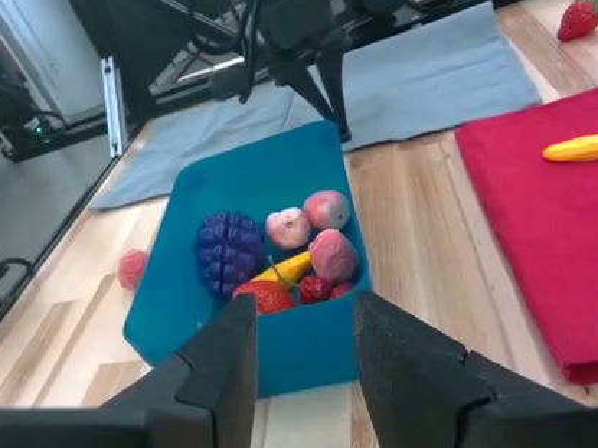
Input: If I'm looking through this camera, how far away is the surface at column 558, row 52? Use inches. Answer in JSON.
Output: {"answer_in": 18.0}
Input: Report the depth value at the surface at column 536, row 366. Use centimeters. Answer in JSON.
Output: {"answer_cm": 22.2}
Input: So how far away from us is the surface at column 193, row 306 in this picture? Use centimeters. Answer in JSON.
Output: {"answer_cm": 30.8}
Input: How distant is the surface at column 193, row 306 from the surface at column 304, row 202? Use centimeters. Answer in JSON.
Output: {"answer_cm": 10.9}
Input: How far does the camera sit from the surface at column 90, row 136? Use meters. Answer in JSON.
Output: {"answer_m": 0.748}
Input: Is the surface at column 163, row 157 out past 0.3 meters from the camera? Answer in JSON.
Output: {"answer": true}
